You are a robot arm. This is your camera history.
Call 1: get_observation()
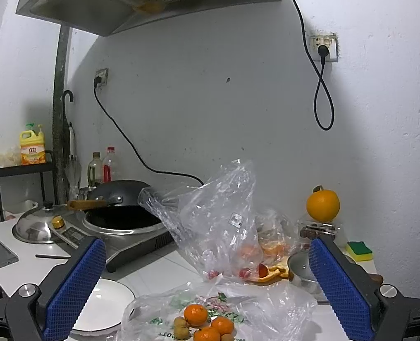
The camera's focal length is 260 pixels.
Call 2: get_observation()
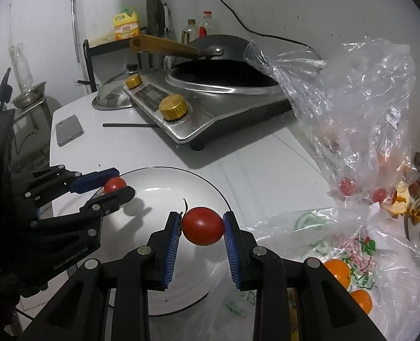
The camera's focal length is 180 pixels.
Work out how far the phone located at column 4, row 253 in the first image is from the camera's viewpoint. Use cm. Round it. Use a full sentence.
The distance between the lens and the phone located at column 4, row 253 in the first image is 55 cm.
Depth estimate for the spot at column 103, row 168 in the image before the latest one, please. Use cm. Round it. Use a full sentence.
The spot at column 103, row 168 in the image before the latest one has a depth from the camera of 105 cm.
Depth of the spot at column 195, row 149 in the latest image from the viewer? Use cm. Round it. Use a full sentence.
The distance between the lens and the spot at column 195, row 149 in the latest image is 31 cm.
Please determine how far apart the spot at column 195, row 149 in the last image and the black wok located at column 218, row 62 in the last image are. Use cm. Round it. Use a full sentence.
The estimated distance from the black wok located at column 218, row 62 in the last image to the spot at column 195, row 149 in the last image is 23 cm.
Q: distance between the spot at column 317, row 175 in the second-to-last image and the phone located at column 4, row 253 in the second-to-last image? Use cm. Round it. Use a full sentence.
The Euclidean distance from the spot at column 317, row 175 in the second-to-last image to the phone located at column 4, row 253 in the second-to-last image measures 101 cm.
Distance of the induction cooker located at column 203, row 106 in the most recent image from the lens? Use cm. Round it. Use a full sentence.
The induction cooker located at column 203, row 106 in the most recent image appears at a camera distance of 26 cm.
